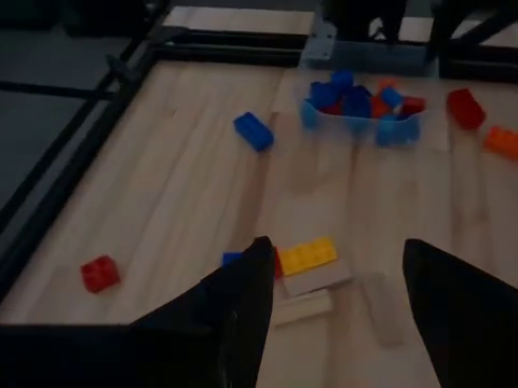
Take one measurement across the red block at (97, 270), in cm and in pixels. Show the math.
Physical size ≈ 3.4 cm
Edge pixels: (93, 261), (106, 287)
Size in pixels = √((106 - 93)² + (287 - 261)²) = 29 px
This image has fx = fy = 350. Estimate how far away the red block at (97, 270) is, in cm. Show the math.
Distance from the camera = focal length · physical size / size in pixels = 350 · 3.4 / 29 = 41.0 cm
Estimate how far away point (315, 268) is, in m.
0.402
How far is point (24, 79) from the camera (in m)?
2.020
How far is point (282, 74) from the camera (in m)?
0.621
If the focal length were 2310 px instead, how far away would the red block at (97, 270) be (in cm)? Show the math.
Distance from the camera = focal length · physical size / size in pixels = 2310 · 3.4 / 29 = 270.8 cm
